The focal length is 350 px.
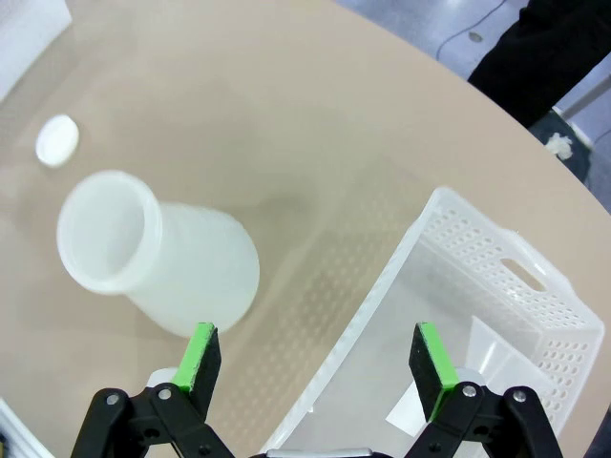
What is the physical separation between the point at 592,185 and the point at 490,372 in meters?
1.777

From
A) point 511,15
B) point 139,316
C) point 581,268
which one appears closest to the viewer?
point 139,316

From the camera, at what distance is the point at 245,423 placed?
261mm

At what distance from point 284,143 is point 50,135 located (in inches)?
10.15

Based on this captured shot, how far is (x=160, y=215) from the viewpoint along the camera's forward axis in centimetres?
12.7

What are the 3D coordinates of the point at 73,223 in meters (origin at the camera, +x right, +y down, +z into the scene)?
(-0.098, -0.005, 0.121)

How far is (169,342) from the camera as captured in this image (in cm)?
27.1

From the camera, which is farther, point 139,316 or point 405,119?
point 405,119

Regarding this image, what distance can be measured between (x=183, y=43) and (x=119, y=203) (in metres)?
0.288

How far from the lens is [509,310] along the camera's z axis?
0.964 feet

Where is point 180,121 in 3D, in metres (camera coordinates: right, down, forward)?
(-0.123, -0.110, 0.307)

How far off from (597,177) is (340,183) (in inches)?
75.29

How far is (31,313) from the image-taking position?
0.867 feet

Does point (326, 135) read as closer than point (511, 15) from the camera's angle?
Yes

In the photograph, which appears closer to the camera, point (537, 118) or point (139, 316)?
point (139, 316)

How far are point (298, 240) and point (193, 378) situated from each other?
20.2 centimetres

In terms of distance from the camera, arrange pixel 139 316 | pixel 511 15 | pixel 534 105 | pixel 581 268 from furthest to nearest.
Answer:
1. pixel 511 15
2. pixel 534 105
3. pixel 581 268
4. pixel 139 316

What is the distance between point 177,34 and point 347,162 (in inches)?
9.66

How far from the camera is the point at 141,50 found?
32.1 centimetres

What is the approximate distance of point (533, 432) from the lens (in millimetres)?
66

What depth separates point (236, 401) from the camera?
0.265 meters

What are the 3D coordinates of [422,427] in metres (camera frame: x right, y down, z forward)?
(0.101, 0.170, 0.259)

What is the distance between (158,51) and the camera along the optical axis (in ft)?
1.055
